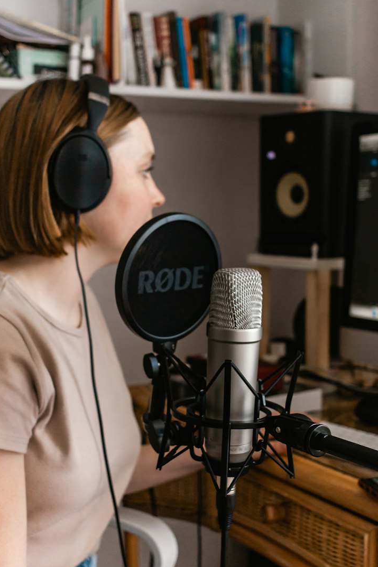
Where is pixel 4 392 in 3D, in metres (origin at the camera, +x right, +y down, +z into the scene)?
(-0.22, 0.13, 0.88)

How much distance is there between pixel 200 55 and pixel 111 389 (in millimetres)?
950

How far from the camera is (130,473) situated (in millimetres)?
1258

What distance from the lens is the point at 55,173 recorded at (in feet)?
3.19

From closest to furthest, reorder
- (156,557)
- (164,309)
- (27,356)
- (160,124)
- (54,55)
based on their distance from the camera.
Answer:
1. (164,309)
2. (27,356)
3. (156,557)
4. (54,55)
5. (160,124)

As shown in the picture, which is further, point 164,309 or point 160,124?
point 160,124

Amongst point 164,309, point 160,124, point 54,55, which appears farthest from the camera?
point 160,124

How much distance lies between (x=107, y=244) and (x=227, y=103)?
30.8 inches

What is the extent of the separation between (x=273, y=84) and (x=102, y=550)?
1.31 metres

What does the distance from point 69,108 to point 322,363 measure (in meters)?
0.91

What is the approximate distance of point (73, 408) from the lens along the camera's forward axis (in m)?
1.02

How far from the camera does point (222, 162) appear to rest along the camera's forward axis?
6.81 feet

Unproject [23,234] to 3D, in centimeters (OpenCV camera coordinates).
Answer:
(-23, -7, 103)

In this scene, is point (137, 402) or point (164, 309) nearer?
point (164, 309)

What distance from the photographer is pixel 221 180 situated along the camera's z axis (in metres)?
2.08

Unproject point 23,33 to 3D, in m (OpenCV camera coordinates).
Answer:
(-0.35, -0.53, 1.55)

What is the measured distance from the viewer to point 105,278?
6.33ft

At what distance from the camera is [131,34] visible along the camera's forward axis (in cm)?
171

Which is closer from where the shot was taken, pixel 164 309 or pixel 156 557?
pixel 164 309

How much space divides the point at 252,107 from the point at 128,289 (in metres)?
1.33

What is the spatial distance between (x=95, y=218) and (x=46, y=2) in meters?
0.92

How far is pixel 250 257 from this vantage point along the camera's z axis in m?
1.80

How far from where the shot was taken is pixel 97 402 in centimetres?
102
